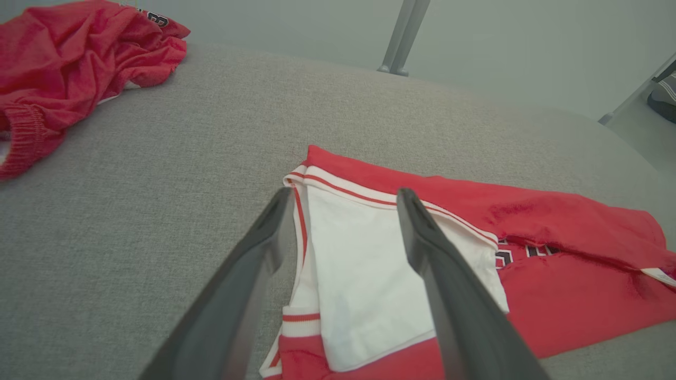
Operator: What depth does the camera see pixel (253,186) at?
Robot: approx. 8.4 in
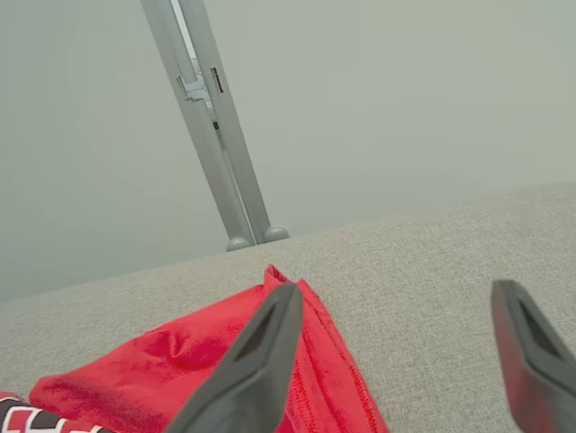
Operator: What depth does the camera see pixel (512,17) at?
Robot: approx. 25.9 in
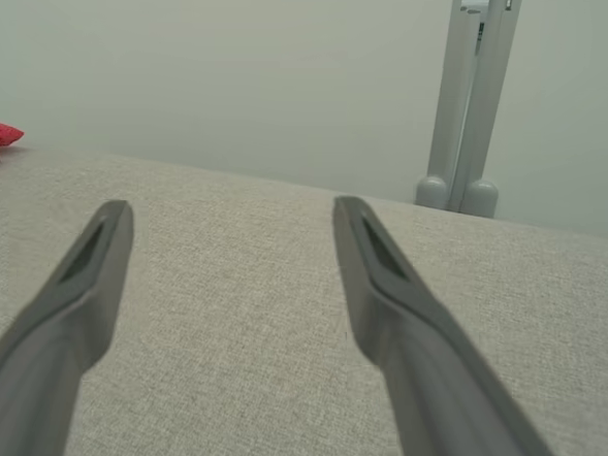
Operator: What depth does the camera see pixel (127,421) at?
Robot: approx. 9.3 in
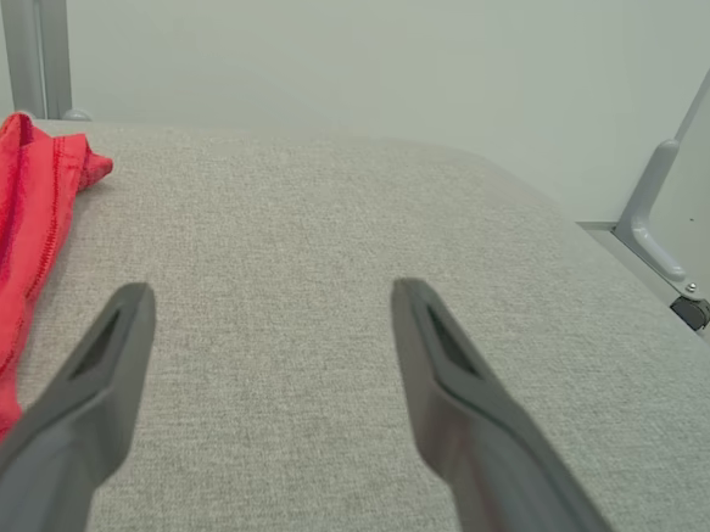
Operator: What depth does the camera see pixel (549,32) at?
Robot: approx. 33.0 in
